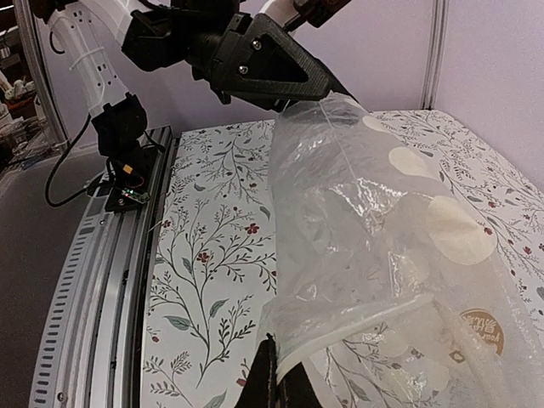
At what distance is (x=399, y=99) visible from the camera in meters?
0.741

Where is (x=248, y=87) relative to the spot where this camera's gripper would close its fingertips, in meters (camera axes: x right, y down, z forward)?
(-0.018, -0.131, 0.095)

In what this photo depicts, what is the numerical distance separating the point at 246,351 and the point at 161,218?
0.245 m

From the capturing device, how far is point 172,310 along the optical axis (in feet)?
0.964

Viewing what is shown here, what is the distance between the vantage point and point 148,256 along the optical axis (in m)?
0.359

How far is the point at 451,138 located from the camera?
1.869 feet

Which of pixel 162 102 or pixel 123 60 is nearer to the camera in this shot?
pixel 123 60

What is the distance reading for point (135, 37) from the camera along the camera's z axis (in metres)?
0.259

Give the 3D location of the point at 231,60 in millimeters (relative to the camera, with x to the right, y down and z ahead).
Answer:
(-30, -100, 187)

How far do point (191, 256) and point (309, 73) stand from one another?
0.884 ft

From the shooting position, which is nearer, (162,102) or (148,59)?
(148,59)

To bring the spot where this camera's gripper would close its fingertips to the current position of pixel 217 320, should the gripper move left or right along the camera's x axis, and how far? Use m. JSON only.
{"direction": "left", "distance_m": 0.061}

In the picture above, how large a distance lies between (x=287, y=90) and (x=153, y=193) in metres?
0.361

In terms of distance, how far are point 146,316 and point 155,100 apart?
0.524 meters

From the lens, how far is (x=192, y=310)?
11.59 inches

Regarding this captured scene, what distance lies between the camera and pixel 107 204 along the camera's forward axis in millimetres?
434

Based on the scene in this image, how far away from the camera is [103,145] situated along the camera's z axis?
16.13 inches

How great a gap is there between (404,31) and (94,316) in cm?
86.9

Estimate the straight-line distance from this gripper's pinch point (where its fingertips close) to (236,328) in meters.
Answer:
0.203

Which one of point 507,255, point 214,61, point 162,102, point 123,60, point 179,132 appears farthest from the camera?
point 179,132

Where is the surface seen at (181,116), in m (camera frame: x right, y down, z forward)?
(-0.225, -0.209, 0.664)

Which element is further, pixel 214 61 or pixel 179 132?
pixel 179 132

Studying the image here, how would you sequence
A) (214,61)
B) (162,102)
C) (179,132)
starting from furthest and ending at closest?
1. (179,132)
2. (162,102)
3. (214,61)

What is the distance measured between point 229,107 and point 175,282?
1.561 ft

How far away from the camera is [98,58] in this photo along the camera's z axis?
349 millimetres

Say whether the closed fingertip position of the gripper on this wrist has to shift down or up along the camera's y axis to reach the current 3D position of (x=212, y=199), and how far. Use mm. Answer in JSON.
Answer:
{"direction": "up", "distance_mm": 57}

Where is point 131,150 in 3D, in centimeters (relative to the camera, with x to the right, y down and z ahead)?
(-24.0, -8.7, 44.4)
